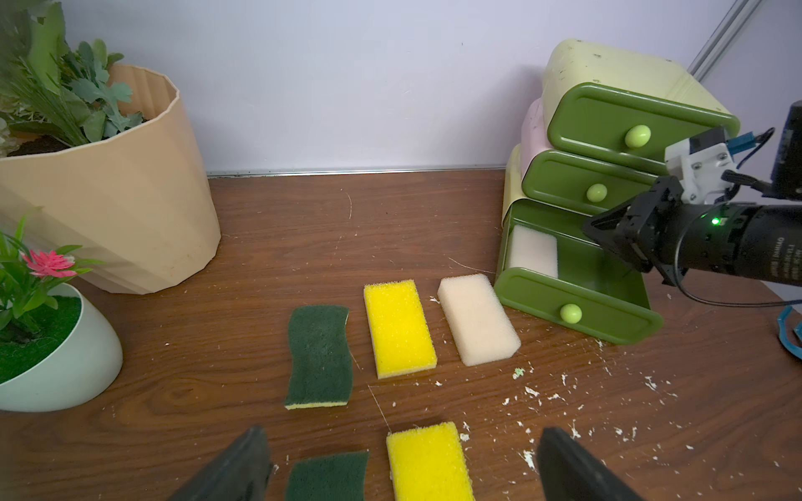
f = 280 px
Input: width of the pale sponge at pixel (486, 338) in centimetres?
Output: about 7.5 cm
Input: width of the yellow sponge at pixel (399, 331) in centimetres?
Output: about 6.9 cm
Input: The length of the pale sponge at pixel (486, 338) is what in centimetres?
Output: about 11.3 cm
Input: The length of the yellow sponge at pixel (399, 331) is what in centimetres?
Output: about 11.2 cm
